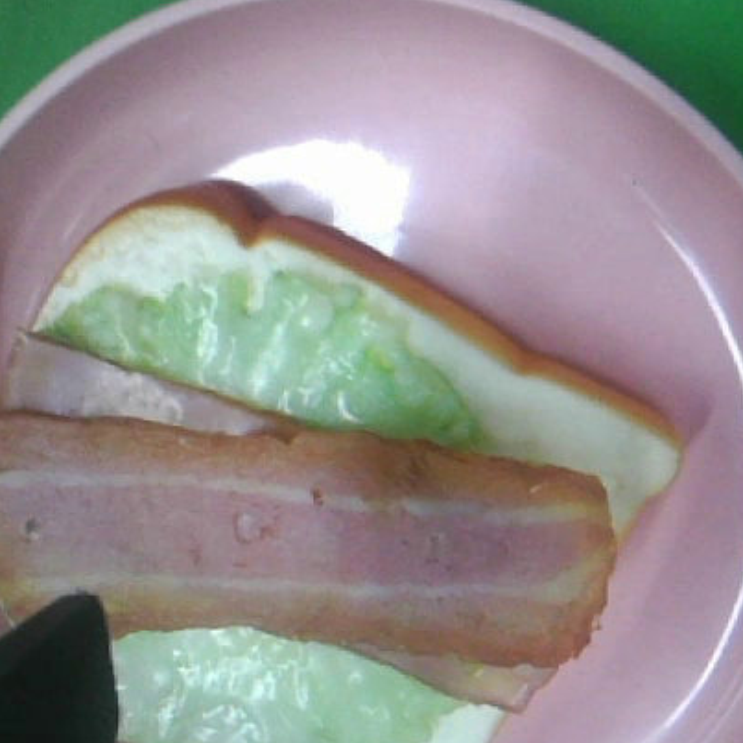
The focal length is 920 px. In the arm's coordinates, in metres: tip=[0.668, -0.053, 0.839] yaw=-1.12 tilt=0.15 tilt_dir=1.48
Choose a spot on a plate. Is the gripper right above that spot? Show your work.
Plate: pixel (478, 139)
Going straight down, the gripper lands at: (472, 474)
Gap right in the picture ≈ -0.003 m
Gap up in the picture ≈ 0.063 m
Picture right, in the arm's axes = (cos(yaw), sin(yaw)) = (cos(-1.12), sin(-1.12)) = (0.436, -0.900)
Picture up, in the arm's axes = (-sin(yaw), cos(yaw)) = (0.900, 0.436)
Move = gap right × picture right + gap up × picture up = -0.003 × (0.436, -0.900) + 0.063 × (0.900, 0.436) = (0.055, 0.030) m
Goal = tip + move = (0.668, -0.053) + (0.055, 0.030) = (0.723, -0.023) m
Length of the move = √(0.055² + 0.030²) = 0.063 m
Lined up (within 0.02 m)? 0.063 ≥ 0.02, so no
